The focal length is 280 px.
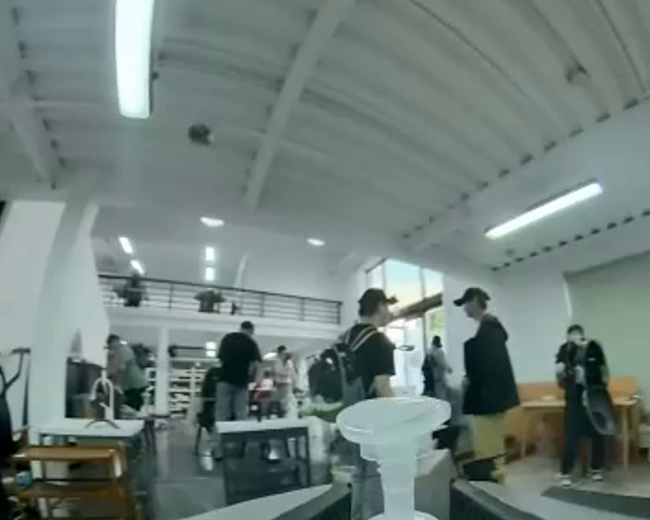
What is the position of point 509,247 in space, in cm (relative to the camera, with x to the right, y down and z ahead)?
(255.9, -30.5, 351.4)

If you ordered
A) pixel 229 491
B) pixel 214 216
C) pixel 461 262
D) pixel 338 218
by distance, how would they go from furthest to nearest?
pixel 461 262
pixel 338 218
pixel 214 216
pixel 229 491

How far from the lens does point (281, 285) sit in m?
6.008

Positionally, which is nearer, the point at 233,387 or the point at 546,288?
the point at 233,387

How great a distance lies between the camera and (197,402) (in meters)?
2.840

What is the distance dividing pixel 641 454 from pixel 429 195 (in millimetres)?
3702

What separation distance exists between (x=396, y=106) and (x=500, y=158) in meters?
1.019

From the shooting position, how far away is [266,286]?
5.896 m

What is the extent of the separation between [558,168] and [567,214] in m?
1.003

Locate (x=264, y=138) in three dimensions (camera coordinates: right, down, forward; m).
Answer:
(-0.438, -0.863, 2.075)

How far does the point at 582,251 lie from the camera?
2947 mm

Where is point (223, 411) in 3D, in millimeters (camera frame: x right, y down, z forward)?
(-1166, 1541, 2751)

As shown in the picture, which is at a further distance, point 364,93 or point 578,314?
point 578,314

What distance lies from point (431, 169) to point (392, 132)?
21.66 inches

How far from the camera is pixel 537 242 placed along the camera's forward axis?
3.277m

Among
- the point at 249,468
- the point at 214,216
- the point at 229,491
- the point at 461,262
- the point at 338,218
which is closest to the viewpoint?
the point at 229,491

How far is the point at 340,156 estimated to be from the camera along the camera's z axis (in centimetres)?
243.1

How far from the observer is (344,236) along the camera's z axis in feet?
10.645

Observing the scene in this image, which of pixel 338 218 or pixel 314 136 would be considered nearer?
pixel 314 136

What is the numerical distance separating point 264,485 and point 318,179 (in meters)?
2.717

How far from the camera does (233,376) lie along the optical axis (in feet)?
9.579

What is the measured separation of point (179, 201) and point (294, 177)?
1.057 metres

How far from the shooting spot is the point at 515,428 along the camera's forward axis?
9.133 feet
